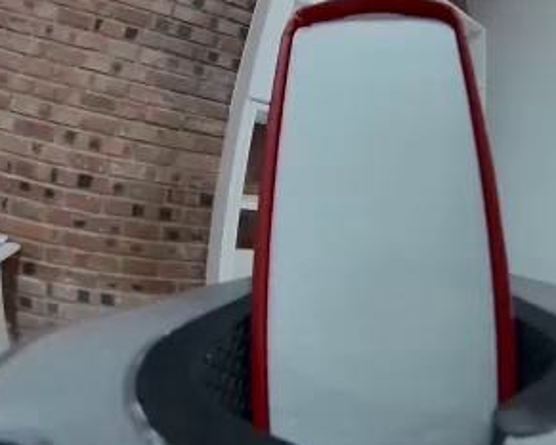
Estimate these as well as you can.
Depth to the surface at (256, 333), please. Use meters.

Roughly 0.083m from the viewpoint.

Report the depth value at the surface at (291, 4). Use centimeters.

Around 63.2cm.

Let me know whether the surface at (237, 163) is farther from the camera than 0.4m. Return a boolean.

True

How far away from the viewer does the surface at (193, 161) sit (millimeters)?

Estimated at 967mm.

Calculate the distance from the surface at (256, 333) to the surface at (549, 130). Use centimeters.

Around 167.8cm, point to point.

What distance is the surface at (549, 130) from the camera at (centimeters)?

About 98.0cm.

